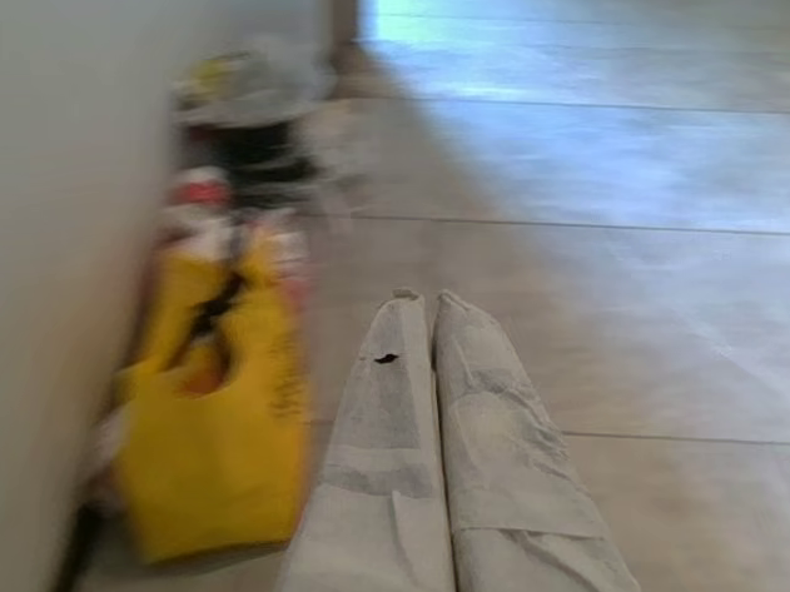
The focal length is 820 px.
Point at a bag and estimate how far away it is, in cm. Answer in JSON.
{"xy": [214, 414], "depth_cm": 69.3}
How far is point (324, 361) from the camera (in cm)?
106.5
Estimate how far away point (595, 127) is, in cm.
147.9
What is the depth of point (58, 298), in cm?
79.2
